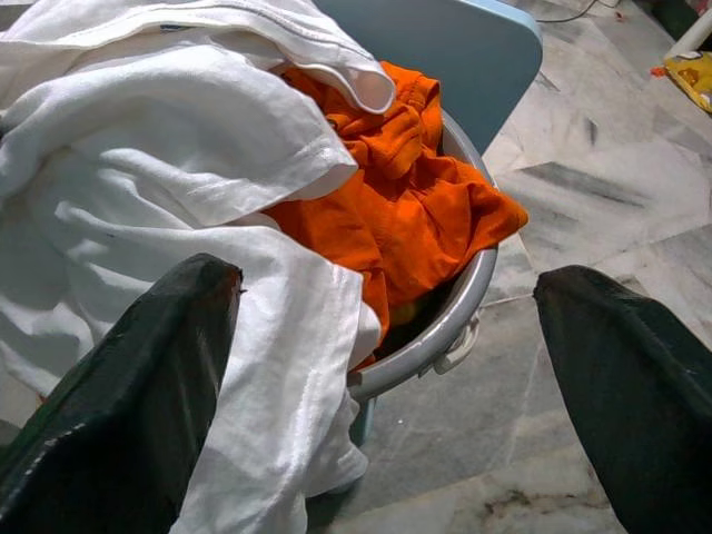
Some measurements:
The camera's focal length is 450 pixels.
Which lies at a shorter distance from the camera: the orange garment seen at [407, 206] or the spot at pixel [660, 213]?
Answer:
The orange garment seen at [407, 206]
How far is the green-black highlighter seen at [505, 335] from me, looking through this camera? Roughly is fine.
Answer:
I can't spot any green-black highlighter.
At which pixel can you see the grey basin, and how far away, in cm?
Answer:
[458, 302], 28 centimetres
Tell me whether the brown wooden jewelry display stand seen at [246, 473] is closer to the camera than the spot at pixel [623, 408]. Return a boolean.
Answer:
This photo doesn't show any brown wooden jewelry display stand.
